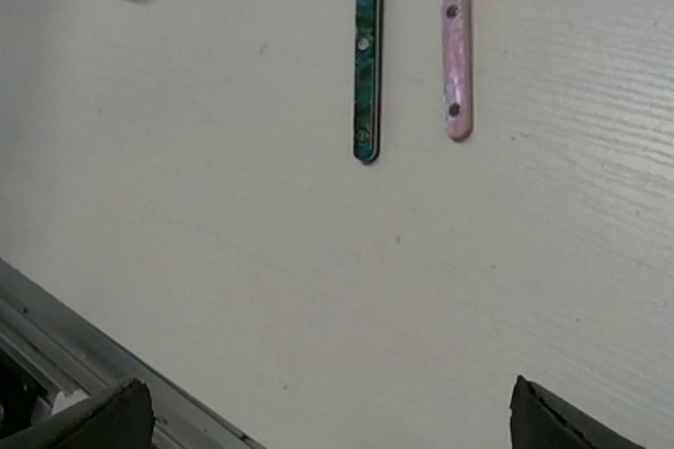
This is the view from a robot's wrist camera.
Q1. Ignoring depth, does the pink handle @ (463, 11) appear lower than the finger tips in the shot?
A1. No.

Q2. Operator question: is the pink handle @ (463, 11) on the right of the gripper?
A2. Yes.

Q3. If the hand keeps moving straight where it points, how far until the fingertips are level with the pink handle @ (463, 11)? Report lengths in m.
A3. 0.223 m.

